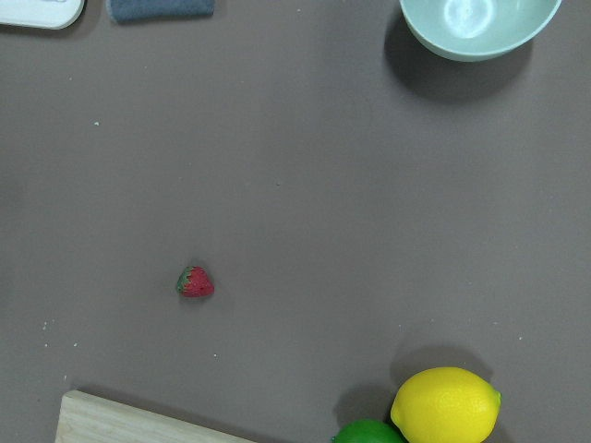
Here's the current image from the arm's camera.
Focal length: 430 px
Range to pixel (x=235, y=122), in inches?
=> ~17.8 inches
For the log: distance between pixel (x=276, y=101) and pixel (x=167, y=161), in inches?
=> ~5.3 inches
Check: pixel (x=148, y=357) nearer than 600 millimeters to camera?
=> yes
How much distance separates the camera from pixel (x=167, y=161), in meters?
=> ~0.464 meters
